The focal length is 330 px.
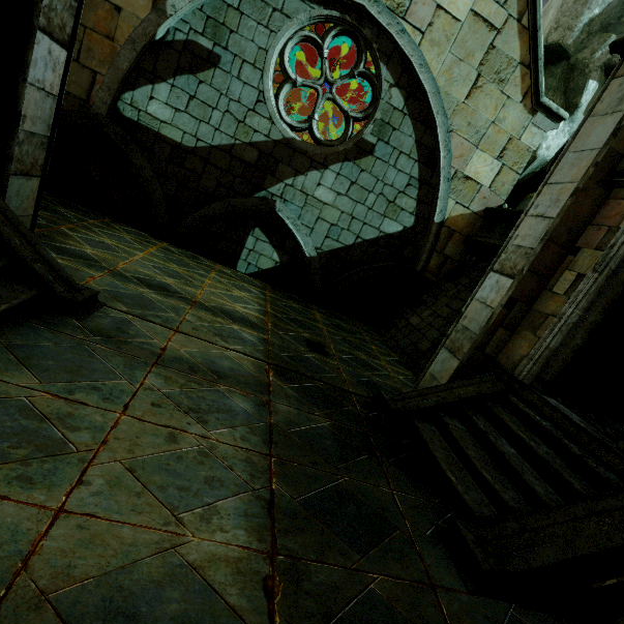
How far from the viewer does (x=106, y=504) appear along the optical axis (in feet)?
7.02

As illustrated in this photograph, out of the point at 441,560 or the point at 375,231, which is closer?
the point at 441,560

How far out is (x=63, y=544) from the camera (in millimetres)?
1844

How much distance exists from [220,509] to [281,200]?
7.68 m

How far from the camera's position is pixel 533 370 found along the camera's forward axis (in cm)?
516

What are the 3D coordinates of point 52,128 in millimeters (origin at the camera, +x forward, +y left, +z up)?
(4453, 3531, 2485)

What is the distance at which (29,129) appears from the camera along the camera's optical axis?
408 centimetres

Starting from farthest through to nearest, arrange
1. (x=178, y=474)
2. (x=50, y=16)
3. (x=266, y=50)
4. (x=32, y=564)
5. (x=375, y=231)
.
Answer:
(x=375, y=231), (x=266, y=50), (x=50, y=16), (x=178, y=474), (x=32, y=564)

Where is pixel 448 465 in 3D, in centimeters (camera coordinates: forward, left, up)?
(422, -173, -195)

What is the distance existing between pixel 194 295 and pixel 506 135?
8976 millimetres

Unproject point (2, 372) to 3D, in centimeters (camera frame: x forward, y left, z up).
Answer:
(270, 258, -50)

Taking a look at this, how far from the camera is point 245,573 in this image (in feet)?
7.04

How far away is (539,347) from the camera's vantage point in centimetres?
517

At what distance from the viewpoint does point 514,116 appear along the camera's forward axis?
28.8 ft

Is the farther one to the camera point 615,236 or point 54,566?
point 615,236

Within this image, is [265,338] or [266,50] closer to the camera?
[265,338]

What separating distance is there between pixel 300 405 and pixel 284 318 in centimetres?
315

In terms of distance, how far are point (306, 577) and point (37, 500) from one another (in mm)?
1815

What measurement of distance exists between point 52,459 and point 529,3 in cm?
1215

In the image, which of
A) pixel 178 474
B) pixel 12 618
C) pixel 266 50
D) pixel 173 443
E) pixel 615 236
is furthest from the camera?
pixel 266 50

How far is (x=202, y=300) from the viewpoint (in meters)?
6.06

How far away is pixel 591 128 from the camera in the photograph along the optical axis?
5.35 metres

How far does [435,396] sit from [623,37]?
20.0ft
